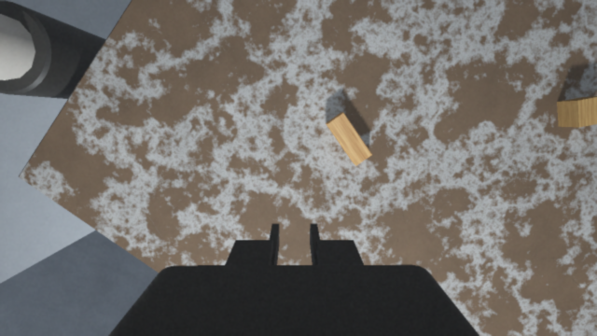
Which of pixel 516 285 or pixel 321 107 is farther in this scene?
pixel 516 285

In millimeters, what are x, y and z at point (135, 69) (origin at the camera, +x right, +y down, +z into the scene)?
(-171, -104, 346)

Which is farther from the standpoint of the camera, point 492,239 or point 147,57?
point 492,239

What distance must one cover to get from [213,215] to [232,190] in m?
0.04

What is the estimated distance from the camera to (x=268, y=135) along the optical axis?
1.170ft

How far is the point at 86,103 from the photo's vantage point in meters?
0.35

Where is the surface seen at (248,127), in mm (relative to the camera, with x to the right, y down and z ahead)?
(-54, -44, 355)

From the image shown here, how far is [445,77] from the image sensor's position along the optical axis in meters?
0.35

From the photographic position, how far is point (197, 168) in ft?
1.19

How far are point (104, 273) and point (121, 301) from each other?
0.247 ft

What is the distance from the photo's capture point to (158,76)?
0.35 meters

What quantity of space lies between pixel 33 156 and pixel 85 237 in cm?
44.1

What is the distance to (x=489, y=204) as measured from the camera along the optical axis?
1.208ft

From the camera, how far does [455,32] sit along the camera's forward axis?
340 mm

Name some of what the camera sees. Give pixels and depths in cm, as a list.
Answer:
- block (349, 138): 33.7 cm

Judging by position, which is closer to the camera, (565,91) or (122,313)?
(565,91)

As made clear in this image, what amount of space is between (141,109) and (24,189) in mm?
1077

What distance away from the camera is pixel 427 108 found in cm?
35.2
